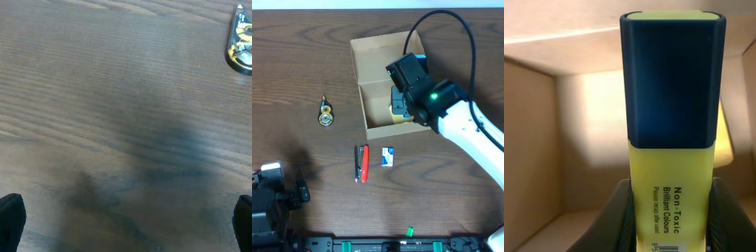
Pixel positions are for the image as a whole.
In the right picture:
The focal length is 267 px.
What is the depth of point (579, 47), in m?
0.182
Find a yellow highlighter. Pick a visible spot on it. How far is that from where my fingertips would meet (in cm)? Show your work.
Where the fingertips would meet: at (667, 200), depth ≈ 9.5 cm
Yellow highlighter: at (670, 174), depth ≈ 7.5 cm
Ahead = object depth − fingertip depth = 7.5 − 9.5 = -2.0 cm
Right of the fingertips ≈ 0.1 cm
Down from the fingertips ≈ -1.5 cm
Total distance = √(ahead² + right² + down²) = √((-2.0)² + 0.1² + (-1.5)²) = 2.5 cm
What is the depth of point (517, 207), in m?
0.182
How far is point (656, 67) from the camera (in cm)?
6.4
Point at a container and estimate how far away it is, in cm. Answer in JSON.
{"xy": [515, 154], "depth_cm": 18.7}
